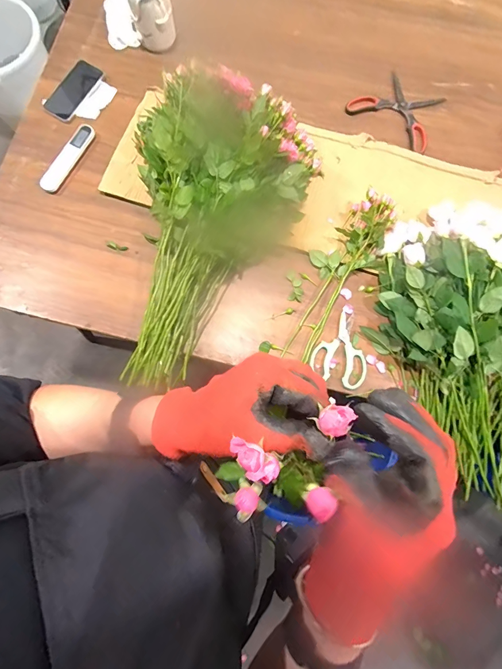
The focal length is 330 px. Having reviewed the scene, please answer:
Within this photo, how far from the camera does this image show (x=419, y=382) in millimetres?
661

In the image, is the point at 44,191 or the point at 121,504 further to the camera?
the point at 44,191

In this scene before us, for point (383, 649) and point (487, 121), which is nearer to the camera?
point (487, 121)

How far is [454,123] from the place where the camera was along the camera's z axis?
83.1 cm

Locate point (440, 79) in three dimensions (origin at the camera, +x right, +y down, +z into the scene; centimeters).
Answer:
(48.7, -65.4, 85.0)

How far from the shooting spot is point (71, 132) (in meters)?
0.770

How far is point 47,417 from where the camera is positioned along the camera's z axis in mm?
322

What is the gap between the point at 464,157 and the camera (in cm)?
82.2

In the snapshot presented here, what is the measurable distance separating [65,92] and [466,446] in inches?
46.52

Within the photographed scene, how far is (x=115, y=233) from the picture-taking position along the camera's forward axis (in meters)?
0.734

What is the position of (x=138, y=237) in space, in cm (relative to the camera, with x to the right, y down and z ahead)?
(-24.5, -21.3, 72.5)

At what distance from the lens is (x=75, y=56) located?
81.7 centimetres

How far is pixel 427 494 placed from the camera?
0.656ft

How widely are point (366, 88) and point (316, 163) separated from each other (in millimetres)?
303

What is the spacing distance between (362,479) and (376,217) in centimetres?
62.2

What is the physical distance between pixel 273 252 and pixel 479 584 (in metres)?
1.549

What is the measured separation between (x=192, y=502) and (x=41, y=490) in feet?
0.395

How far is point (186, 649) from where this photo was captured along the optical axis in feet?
0.743

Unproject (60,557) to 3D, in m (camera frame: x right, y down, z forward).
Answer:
(-0.118, 0.138, 0.205)

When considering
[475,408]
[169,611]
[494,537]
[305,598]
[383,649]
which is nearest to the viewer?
[169,611]

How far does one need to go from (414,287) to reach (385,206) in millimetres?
188

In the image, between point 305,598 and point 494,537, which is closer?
point 305,598

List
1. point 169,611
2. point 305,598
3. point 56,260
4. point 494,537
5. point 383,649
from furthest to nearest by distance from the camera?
1. point 383,649
2. point 494,537
3. point 56,260
4. point 305,598
5. point 169,611
